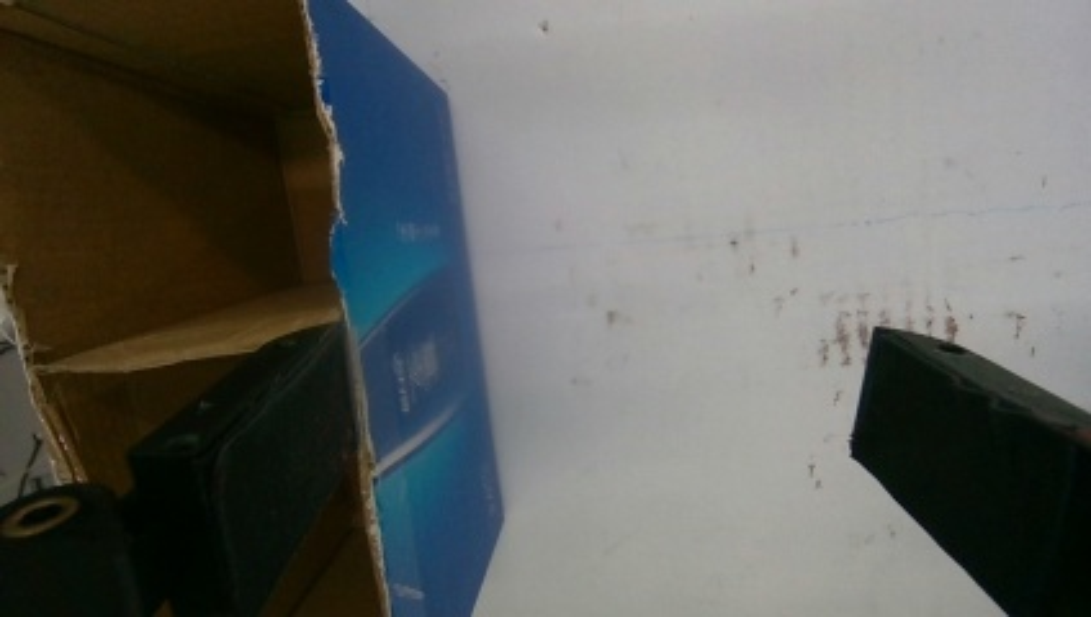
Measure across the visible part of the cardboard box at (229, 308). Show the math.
Physical size ≈ 17.2 cm
Edge pixels: (14, 308), (472, 308)
Size in pixels = 472 − 14 = 458 px
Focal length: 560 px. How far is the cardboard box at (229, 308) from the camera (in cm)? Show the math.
Depth = focal length × physical size / size in pixels = 560 × 17.2 / 458 = 21.0 cm
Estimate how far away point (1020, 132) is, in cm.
27.6
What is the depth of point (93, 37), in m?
0.174
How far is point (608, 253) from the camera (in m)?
0.303
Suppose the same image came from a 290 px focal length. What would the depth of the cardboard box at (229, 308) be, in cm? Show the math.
Depth = focal length × physical size / size in pixels = 290 × 17.2 / 458 = 10.9 cm
